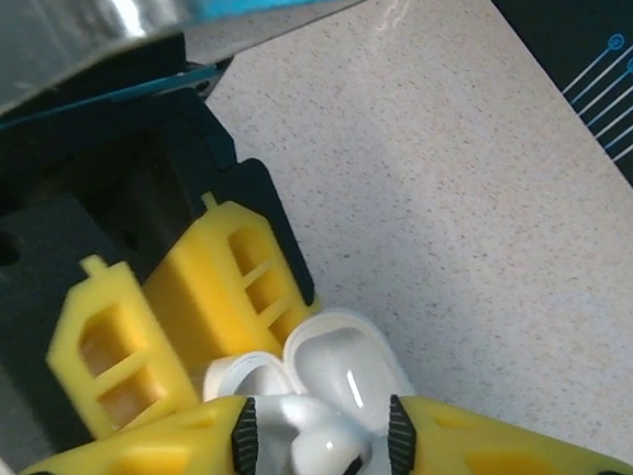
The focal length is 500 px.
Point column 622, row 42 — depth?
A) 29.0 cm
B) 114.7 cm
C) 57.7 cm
C

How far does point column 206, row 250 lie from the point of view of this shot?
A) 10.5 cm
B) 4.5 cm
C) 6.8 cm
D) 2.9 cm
A

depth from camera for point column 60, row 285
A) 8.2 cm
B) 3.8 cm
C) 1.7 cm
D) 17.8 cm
A

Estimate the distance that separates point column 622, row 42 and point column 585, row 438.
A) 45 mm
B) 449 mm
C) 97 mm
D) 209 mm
B

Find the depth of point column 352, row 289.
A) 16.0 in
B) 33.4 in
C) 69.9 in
A

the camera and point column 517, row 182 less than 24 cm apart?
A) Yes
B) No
B

